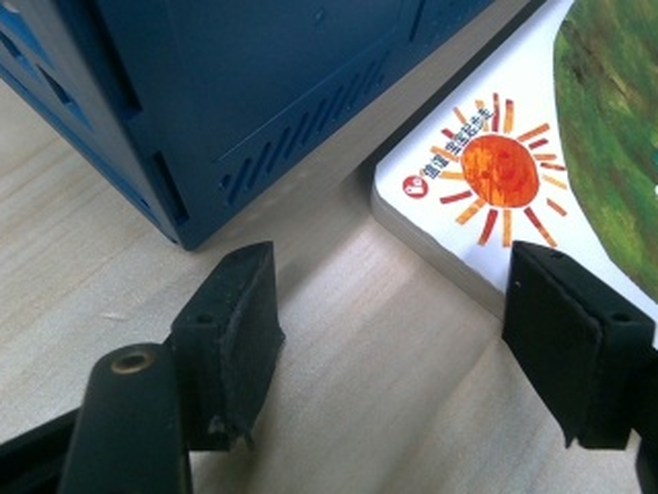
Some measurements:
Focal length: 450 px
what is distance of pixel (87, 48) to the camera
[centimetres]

roughly 5.5 centimetres

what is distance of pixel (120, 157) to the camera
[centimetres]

roughly 8.8 centimetres

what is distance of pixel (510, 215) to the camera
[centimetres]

roughly 11.5 centimetres

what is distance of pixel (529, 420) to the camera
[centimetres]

roughly 10.5 centimetres

